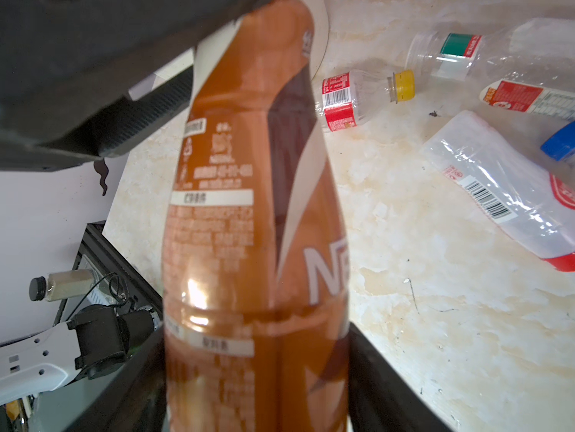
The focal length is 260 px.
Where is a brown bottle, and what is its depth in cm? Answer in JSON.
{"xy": [255, 256], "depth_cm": 6.1}
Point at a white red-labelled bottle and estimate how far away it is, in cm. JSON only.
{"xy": [540, 212], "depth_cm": 20.7}
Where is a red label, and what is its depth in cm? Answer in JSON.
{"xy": [560, 188], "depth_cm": 20.3}
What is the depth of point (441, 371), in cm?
26.6
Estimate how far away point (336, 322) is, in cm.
6.8
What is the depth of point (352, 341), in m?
0.081
